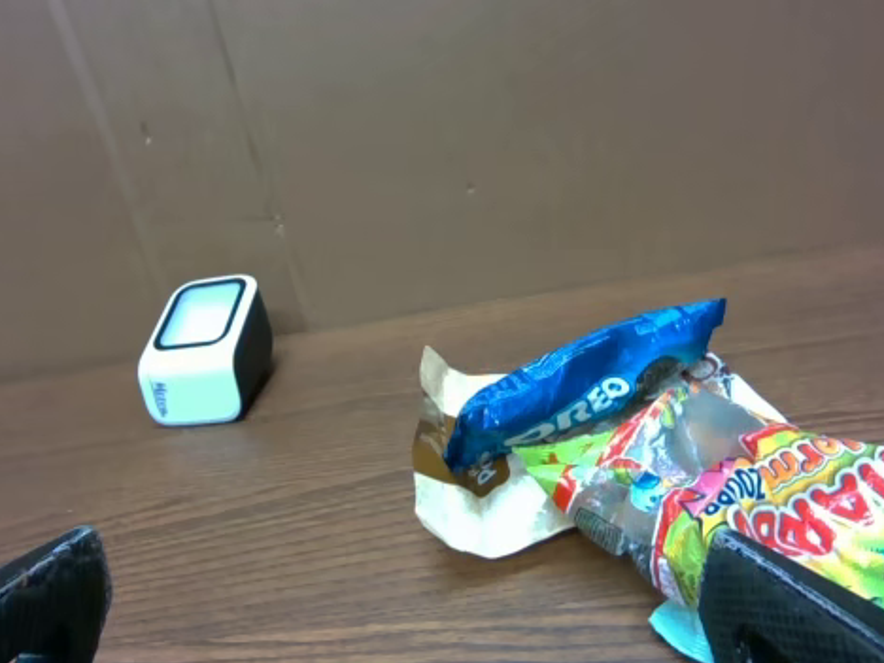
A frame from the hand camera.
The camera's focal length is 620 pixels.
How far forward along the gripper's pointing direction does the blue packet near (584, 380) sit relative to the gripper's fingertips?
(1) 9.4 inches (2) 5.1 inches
(1) 9.4 inches
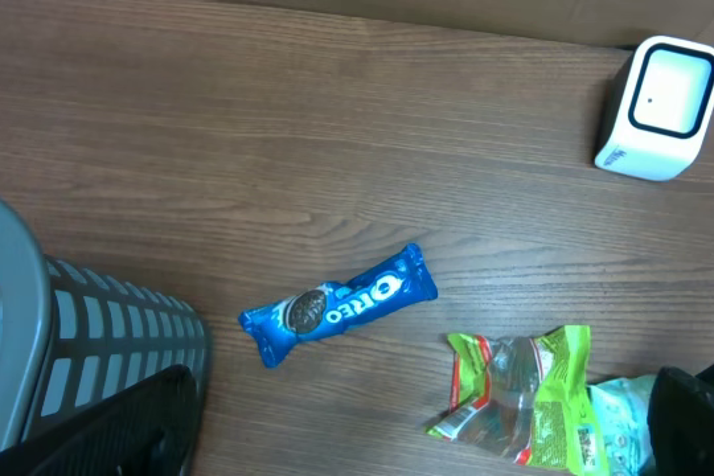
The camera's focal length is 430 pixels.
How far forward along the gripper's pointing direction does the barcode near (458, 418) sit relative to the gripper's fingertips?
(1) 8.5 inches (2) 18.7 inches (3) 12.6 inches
(1) 8.5 inches
